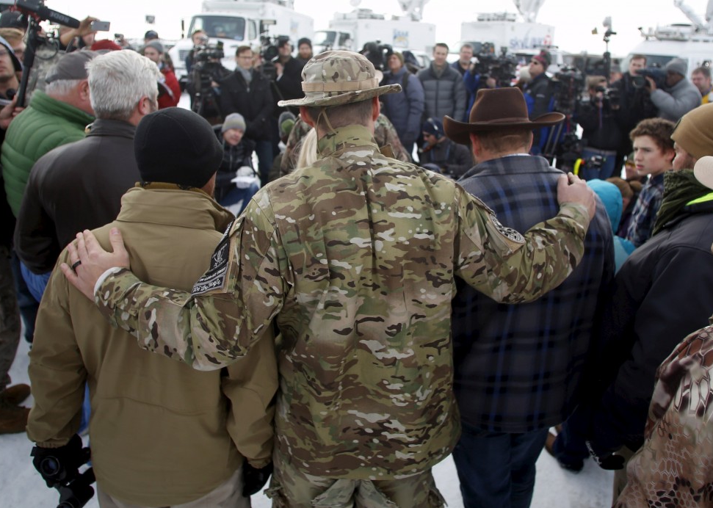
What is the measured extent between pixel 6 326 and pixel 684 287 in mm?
3059

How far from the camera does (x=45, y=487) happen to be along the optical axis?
2.47 meters

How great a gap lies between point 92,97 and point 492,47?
7.32m

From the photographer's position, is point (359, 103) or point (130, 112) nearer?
point (359, 103)

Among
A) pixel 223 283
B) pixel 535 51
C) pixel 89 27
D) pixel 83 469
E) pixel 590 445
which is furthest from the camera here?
pixel 535 51

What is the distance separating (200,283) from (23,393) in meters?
2.42

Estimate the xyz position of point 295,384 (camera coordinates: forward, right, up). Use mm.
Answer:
(1498, -174, -372)

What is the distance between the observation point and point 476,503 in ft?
6.28

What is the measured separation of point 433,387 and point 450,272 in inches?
14.1

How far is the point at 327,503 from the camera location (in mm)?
1565

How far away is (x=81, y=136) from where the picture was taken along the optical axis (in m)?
2.36

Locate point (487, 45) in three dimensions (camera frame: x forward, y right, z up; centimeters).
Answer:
(777, 200, 319)

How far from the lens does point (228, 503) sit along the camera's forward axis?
1691 mm

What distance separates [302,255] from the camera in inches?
50.5

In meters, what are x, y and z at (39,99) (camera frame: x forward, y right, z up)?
(2.37, -1.46, 0.71)

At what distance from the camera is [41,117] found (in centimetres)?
236

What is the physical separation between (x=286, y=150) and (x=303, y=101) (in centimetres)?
175

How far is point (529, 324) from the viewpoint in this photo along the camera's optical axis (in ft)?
5.60

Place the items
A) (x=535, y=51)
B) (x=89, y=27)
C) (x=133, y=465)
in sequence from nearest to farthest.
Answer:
(x=133, y=465)
(x=89, y=27)
(x=535, y=51)

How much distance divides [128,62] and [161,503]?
157 centimetres

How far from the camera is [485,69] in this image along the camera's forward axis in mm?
7031

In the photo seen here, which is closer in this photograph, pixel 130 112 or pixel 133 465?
pixel 133 465

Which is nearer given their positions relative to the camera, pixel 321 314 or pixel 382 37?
pixel 321 314
